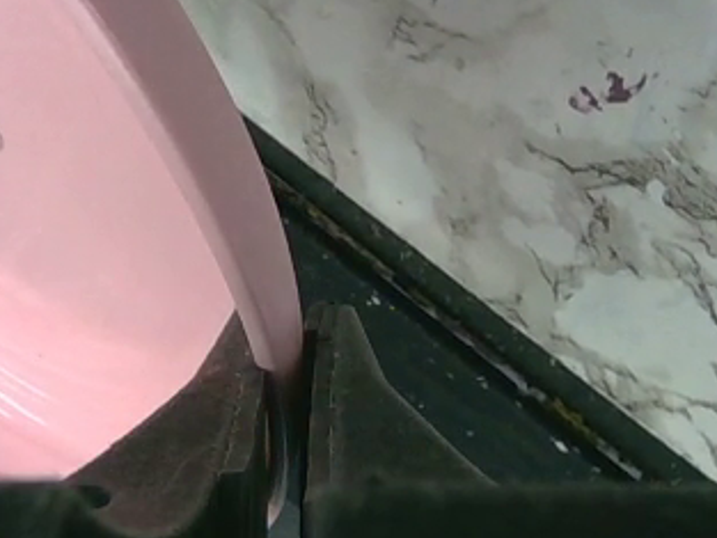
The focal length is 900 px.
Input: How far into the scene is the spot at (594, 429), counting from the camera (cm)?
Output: Approximately 32.8 cm.
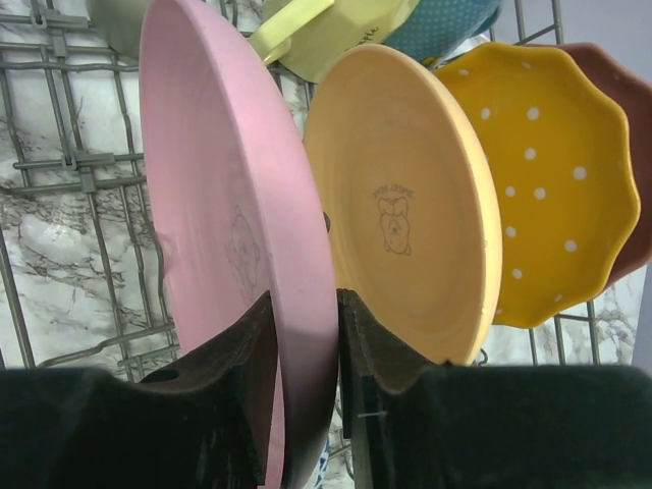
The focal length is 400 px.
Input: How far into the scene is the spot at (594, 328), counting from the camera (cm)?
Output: Approximately 53.2 cm.
